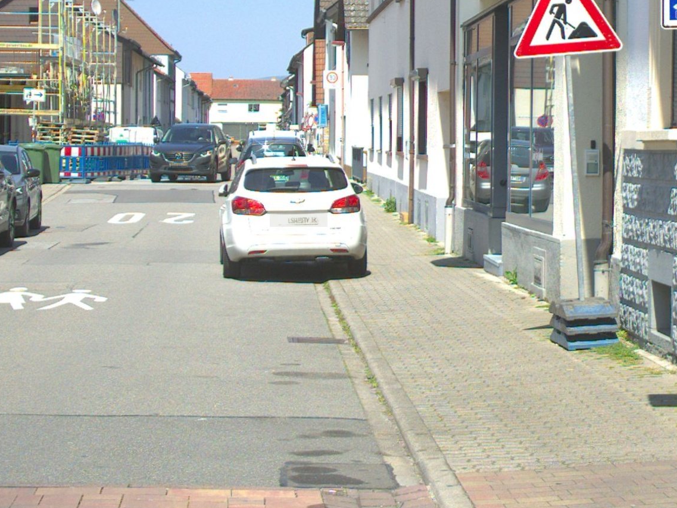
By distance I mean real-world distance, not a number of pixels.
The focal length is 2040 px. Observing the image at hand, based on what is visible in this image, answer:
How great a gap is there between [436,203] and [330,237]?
12.4 meters

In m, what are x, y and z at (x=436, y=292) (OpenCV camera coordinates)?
(1.07, 0.42, 22.16)

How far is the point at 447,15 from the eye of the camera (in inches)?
1337

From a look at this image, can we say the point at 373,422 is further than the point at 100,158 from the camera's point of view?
No

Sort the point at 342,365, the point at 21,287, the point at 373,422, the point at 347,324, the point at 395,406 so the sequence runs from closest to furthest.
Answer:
1. the point at 373,422
2. the point at 395,406
3. the point at 342,365
4. the point at 347,324
5. the point at 21,287

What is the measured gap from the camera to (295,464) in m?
10.5

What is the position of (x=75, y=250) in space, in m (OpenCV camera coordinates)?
(-3.85, -0.05, 30.13)

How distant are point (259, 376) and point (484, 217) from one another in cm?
1356

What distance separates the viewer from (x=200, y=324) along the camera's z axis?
738 inches

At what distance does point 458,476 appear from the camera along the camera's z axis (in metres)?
10.2

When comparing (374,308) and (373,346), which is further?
(374,308)

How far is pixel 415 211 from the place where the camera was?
42.2m

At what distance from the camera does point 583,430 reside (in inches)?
451

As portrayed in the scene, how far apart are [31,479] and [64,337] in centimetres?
707

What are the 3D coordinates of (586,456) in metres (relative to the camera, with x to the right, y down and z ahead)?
(1.27, 1.03, 10.43)

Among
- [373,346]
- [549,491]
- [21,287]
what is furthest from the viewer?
[21,287]

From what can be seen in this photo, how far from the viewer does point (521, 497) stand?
9.36 metres

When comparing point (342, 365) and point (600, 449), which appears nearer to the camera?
point (600, 449)

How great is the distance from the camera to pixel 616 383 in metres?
13.3

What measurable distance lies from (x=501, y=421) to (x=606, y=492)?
2.63 meters

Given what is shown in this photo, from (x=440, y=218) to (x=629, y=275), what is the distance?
19537 millimetres

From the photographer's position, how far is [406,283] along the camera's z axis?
2362 cm

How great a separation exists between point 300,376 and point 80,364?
1.62m
